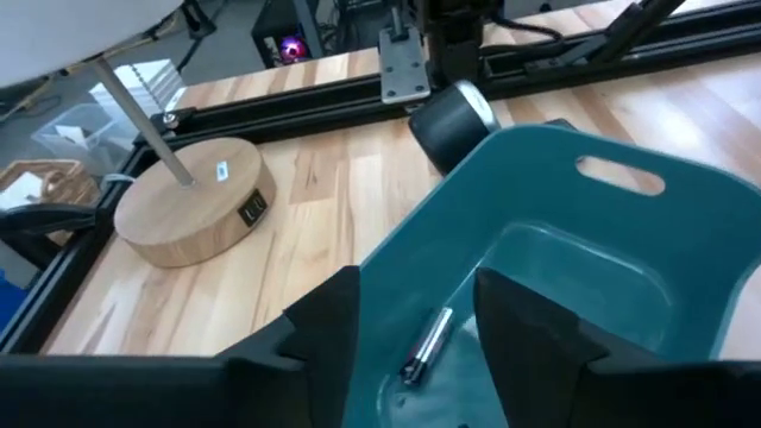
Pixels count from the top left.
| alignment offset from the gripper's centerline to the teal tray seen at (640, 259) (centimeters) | right by 14.7, down by 4.9 |
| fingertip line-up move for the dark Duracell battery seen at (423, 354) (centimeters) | right by 1.2, down by 9.3 |
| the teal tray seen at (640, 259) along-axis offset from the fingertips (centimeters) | 11.5 |
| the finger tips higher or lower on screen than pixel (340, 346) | higher |
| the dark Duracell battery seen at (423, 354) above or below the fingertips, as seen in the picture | below |
